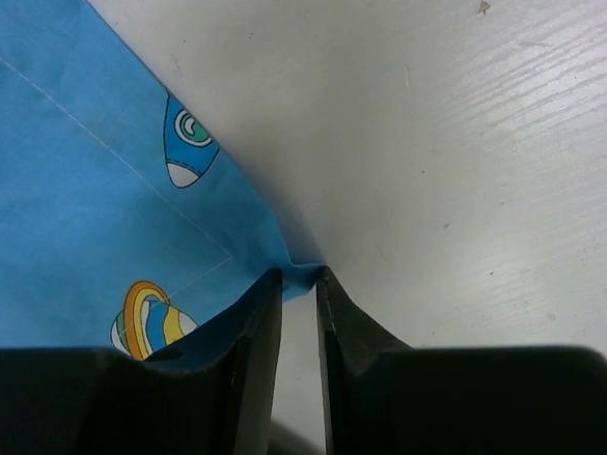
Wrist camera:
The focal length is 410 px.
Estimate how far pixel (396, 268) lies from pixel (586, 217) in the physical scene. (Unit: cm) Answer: 6.3 cm
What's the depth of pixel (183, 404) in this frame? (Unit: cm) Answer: 4.8 cm
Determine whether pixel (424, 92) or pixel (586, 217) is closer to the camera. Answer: pixel (424, 92)
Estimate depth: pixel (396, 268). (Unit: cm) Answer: 14.6 cm
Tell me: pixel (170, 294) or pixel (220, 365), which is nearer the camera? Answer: pixel (220, 365)
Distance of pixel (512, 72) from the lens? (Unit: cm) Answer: 10.2 cm
